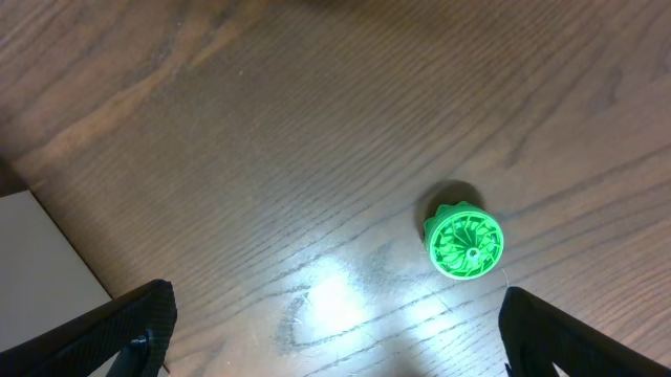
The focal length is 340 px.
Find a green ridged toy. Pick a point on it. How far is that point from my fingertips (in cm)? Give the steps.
Where the fingertips would meet: at (331, 311), depth ~ 9.5 cm
Green ridged toy: at (464, 243), depth ~ 23.0 cm
Forward = object depth - fingertip depth = 23.0 - 9.5 = 13.5 cm
Right of the fingertips ~ 9.0 cm
Down from the fingertips ~ 0.3 cm
Straight-line distance = sqrt(forward**2 + right**2 + down**2) = sqrt(13.5**2 + 9.0**2 + 0.3**2) = 16.2 cm
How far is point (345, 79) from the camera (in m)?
0.229
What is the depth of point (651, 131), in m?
0.233
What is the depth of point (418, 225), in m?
0.253
